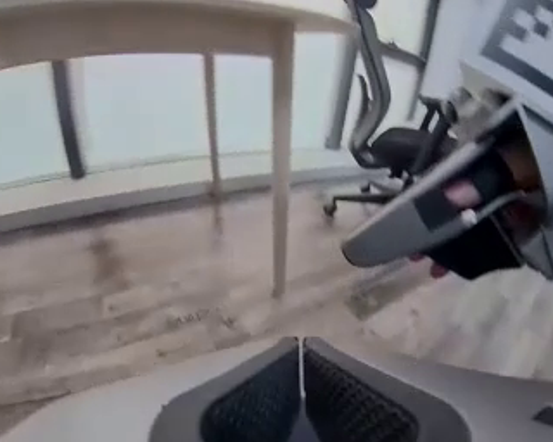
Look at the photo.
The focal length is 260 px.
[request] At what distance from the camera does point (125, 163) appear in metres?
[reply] 1.362 m
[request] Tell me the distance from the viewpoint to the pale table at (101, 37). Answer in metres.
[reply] 0.309 m
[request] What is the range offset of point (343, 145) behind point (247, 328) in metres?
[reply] 1.285 m
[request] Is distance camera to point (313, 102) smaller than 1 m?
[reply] No
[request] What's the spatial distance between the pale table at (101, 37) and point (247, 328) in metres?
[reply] 0.736 m
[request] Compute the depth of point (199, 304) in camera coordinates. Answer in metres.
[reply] 0.768 m
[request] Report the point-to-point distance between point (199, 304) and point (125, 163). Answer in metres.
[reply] 1.036 m
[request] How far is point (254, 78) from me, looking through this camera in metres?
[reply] 1.437 m
